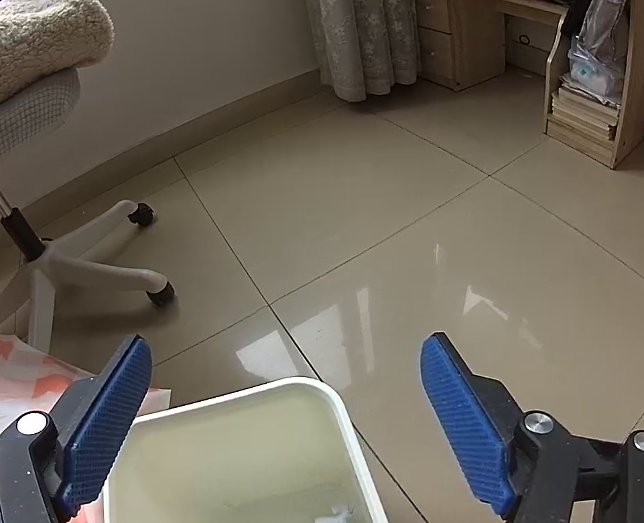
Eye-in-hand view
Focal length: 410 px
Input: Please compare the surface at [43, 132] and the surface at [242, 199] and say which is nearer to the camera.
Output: the surface at [43, 132]
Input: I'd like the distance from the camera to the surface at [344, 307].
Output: 75.7 cm
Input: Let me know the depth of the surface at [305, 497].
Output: 47.1 cm
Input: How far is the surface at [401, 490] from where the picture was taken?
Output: 51.7 cm
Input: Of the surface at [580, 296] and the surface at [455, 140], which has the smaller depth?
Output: the surface at [580, 296]
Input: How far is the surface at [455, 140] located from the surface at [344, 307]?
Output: 62.0 cm
